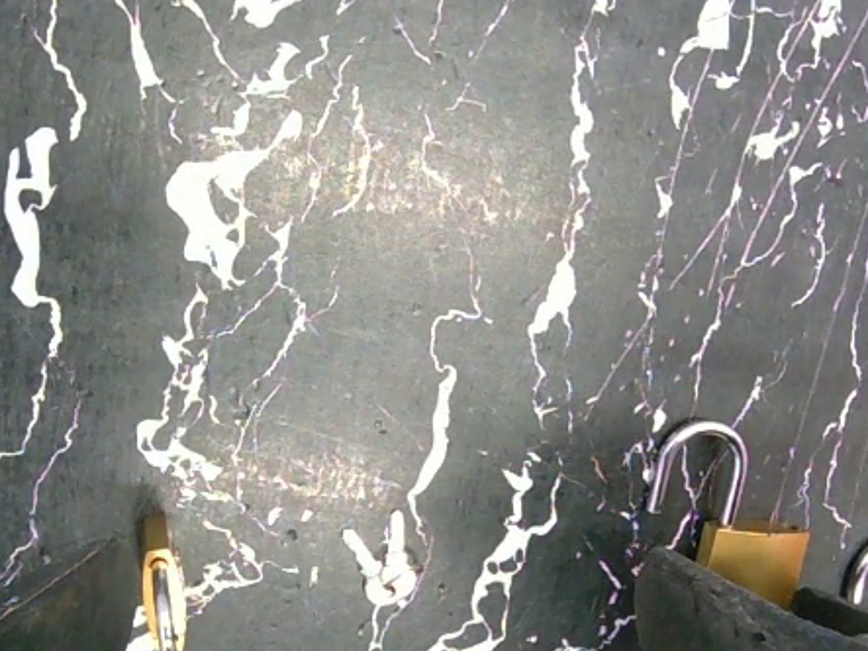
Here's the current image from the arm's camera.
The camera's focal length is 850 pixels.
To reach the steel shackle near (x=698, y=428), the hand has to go right.
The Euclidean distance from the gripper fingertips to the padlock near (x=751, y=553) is 9.7 inches.
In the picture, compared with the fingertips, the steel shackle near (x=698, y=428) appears higher.
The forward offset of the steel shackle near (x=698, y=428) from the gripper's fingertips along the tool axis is 5.6 inches.
